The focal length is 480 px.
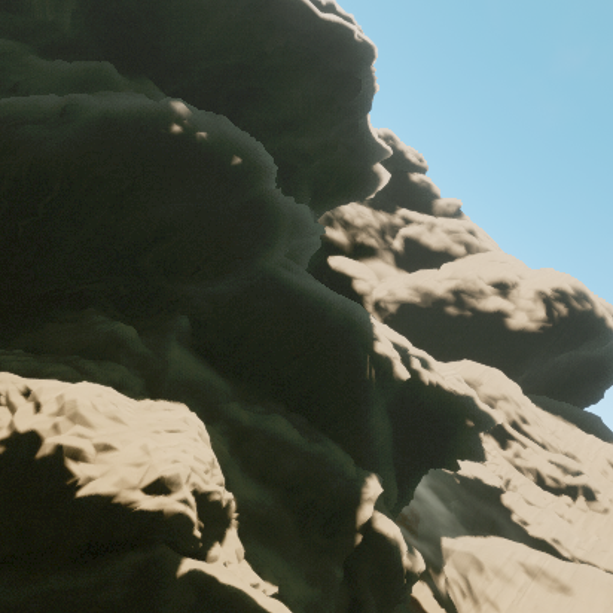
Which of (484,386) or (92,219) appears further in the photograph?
(484,386)

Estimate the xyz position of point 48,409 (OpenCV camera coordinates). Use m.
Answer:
(-8.79, 3.43, 16.53)

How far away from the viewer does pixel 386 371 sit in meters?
38.7

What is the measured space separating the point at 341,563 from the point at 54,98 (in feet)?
110

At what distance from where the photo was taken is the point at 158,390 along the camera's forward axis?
24.1 metres

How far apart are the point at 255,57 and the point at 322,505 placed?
3835 centimetres

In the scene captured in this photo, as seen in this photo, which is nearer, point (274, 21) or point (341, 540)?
point (341, 540)

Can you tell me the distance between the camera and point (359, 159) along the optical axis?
2493 inches

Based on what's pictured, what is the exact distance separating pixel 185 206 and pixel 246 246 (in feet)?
15.9

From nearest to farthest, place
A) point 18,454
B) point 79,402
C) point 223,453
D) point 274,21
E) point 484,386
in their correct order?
1. point 18,454
2. point 79,402
3. point 223,453
4. point 274,21
5. point 484,386

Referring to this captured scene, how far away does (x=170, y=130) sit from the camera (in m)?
27.6

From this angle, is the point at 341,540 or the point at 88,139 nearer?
the point at 88,139

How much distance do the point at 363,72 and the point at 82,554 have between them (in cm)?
5316

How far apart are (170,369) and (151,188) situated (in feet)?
36.1

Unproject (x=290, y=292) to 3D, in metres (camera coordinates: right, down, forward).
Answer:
(-1.18, -1.24, 35.92)

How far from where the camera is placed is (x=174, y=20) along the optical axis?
42.5 m

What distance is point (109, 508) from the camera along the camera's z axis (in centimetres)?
1587

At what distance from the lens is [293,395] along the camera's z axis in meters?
35.5

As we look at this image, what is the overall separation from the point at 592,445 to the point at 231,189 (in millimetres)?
67997

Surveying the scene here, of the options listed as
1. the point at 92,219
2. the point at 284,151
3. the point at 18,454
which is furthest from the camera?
the point at 284,151

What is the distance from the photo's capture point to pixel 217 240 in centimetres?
3078

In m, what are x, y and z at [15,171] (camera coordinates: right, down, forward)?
(-16.00, -7.49, 25.36)

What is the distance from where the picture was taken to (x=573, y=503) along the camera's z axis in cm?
5783
